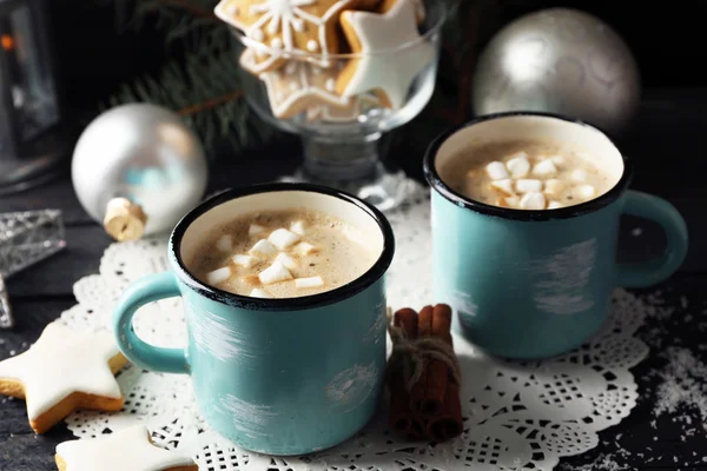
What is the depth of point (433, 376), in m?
0.626
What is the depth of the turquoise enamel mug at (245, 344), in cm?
60.4
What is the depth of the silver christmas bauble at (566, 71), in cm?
76.6
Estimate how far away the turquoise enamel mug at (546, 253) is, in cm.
65.1
